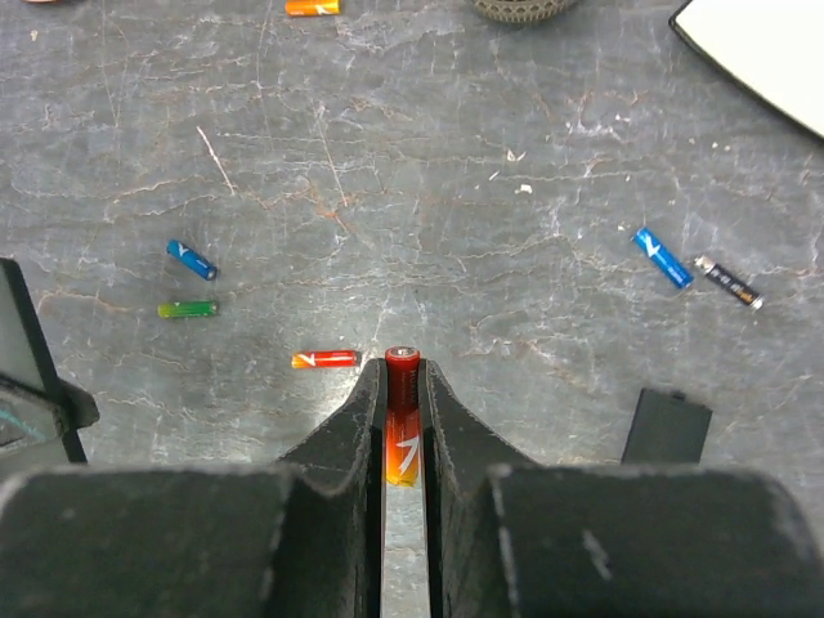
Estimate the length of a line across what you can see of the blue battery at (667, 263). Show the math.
Real size ≈ 4.3 cm
Endpoints: (636, 232), (689, 284)
Size in pixels = √((689 - 636)² + (284 - 232)²) = 74 px
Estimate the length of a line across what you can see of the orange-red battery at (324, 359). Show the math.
Real size ≈ 4.3 cm
Endpoints: (292, 359), (357, 359)
Size in pixels = 357 - 292 = 65 px
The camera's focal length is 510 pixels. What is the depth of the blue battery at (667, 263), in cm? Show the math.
Distance from the camera = focal length · real size / size in pixels = 510 · 4.3 / 74 = 29.6 cm
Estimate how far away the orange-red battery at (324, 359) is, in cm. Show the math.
Distance from the camera = focal length · real size / size in pixels = 510 · 4.3 / 65 = 33.7 cm
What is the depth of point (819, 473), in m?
0.269
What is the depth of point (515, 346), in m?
0.313
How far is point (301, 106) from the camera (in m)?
0.373
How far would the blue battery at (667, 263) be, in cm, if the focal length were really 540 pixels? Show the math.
Distance from the camera = focal length · real size / size in pixels = 540 · 4.3 / 74 = 31.4 cm
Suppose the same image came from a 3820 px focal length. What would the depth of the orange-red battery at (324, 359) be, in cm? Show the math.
Distance from the camera = focal length · real size / size in pixels = 3820 · 4.3 / 65 = 252.7 cm
